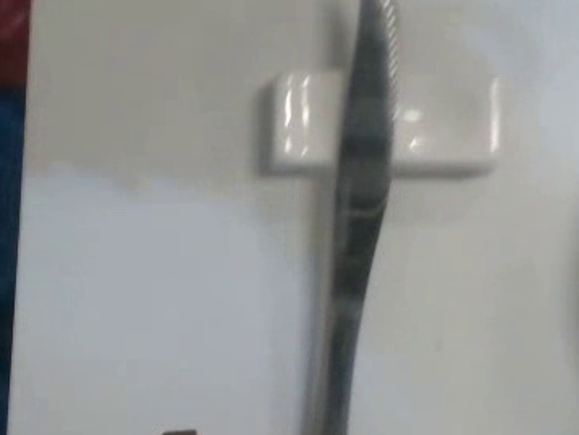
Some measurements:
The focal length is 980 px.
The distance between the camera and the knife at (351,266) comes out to 315 mm.
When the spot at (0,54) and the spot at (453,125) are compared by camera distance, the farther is the spot at (0,54).
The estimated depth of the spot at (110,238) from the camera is 329 mm.
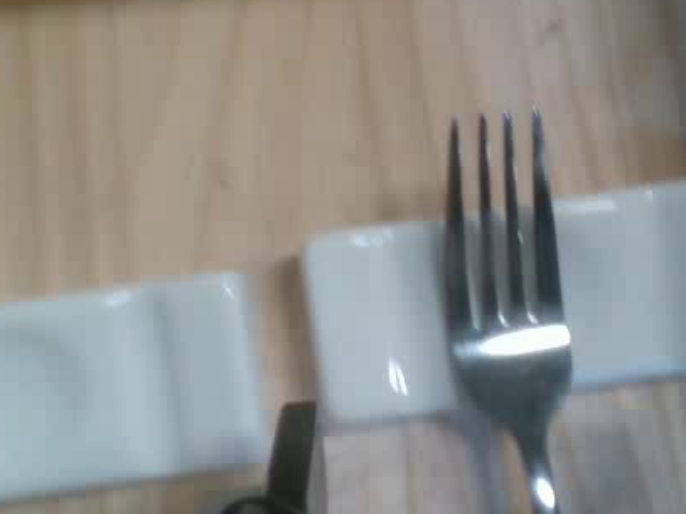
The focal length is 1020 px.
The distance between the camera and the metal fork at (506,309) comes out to 224 mm.
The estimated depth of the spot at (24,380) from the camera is 224 mm.
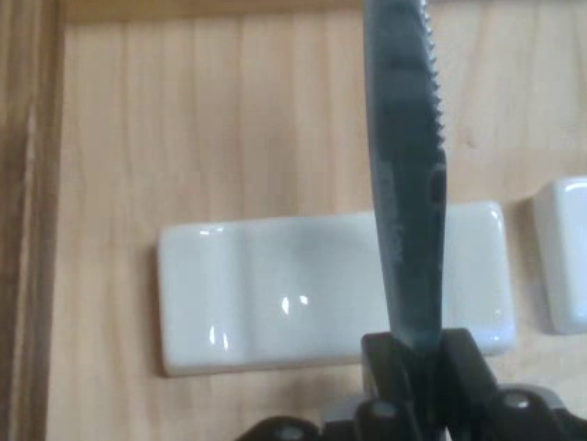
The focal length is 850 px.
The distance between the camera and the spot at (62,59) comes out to 189 mm.
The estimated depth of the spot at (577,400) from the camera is 257 mm.
